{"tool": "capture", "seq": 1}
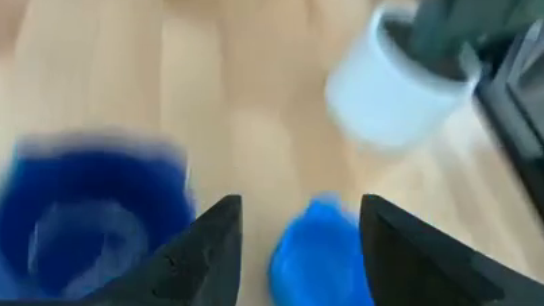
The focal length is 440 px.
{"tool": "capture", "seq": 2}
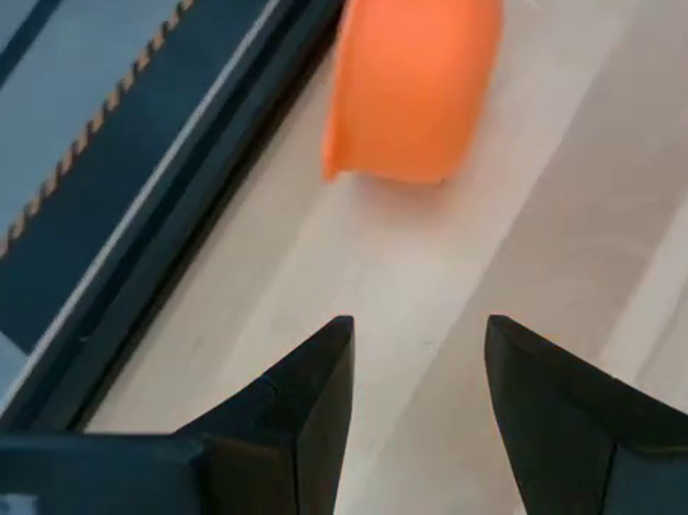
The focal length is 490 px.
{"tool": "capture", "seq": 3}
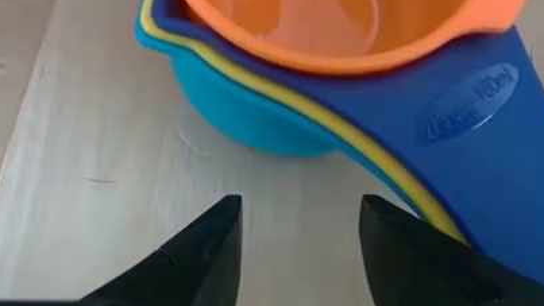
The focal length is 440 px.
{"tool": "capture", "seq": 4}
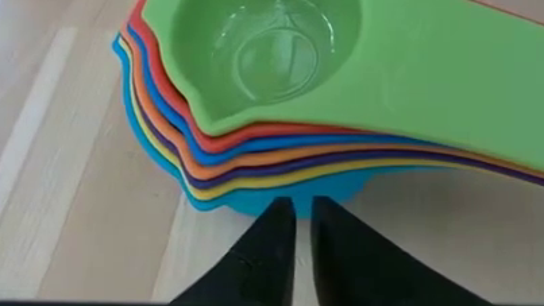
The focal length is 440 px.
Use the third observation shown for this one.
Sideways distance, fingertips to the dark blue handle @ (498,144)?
Right: 37 mm.
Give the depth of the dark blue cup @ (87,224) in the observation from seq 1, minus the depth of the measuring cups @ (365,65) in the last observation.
111 mm.
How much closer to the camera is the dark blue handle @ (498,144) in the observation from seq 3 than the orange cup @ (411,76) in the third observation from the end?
47 mm.
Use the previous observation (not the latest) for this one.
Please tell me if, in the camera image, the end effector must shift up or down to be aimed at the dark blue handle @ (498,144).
Up.
